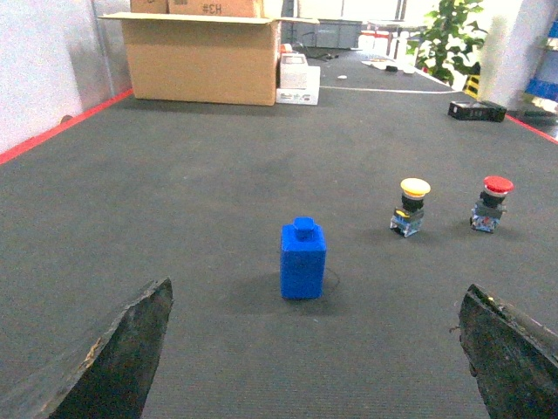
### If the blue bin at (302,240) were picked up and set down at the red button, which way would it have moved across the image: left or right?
Right.

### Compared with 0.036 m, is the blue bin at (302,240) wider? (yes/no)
Yes.

